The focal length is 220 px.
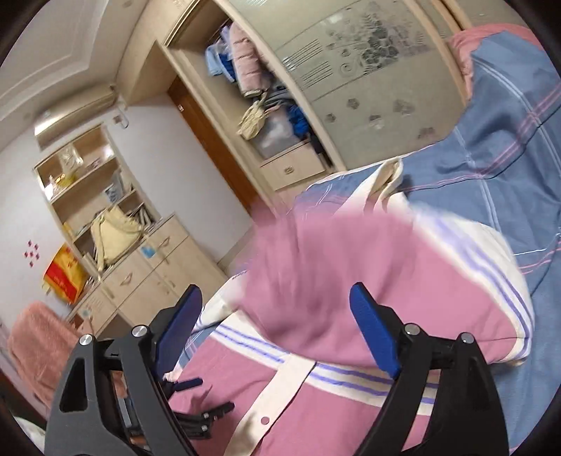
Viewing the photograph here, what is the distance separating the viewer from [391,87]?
0.706 meters

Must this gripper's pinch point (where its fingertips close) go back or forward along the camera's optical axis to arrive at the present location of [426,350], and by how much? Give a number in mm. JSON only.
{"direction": "back", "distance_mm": 72}

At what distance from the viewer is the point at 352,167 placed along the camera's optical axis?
3.470 feet

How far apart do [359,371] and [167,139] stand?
2.398 m

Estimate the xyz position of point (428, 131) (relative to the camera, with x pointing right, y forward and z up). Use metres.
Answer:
(0.681, 0.731, 0.446)

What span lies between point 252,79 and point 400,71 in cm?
79.3

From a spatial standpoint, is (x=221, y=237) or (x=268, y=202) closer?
(x=268, y=202)

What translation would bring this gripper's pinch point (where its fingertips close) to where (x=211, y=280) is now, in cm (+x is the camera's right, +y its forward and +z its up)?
(-53.9, 153.5, -37.4)

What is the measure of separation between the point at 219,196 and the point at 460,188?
2237mm

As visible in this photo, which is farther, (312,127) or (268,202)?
(268,202)

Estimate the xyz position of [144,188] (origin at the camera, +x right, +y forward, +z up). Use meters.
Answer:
(-1.246, 1.727, 0.385)

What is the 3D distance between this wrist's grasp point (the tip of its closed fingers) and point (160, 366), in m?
0.083

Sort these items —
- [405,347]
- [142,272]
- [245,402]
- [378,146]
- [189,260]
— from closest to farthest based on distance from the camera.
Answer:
1. [405,347]
2. [245,402]
3. [378,146]
4. [142,272]
5. [189,260]

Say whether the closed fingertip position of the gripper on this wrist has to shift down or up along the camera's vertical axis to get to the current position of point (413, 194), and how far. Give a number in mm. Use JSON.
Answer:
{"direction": "up", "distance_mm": 133}

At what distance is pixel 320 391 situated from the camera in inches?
9.01

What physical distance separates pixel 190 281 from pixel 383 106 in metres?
1.663

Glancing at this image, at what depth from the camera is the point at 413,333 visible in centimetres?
6.7

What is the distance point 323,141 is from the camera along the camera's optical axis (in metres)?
1.043

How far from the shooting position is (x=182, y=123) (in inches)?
81.06

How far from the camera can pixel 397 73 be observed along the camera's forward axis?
643mm

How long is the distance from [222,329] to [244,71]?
1.264m

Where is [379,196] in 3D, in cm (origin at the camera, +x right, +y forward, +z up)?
(24.9, 48.6, 8.0)

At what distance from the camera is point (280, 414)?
0.220 m

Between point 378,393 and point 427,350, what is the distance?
0.207 meters

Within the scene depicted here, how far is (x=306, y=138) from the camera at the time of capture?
1.161m

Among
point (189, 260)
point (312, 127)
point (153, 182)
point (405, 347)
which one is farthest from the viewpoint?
point (153, 182)

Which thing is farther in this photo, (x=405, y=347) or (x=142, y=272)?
(x=142, y=272)
